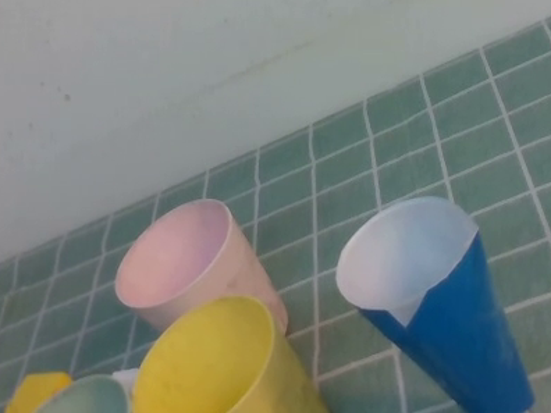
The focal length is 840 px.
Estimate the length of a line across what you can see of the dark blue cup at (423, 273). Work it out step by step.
Real size ≈ 8.6 cm
Endpoints: (368, 221), (525, 369)
Apparent size = √((525 - 368)² + (369 - 221)²) = 216 px
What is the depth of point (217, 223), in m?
0.465
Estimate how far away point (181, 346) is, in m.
0.396
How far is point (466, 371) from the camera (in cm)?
31.3
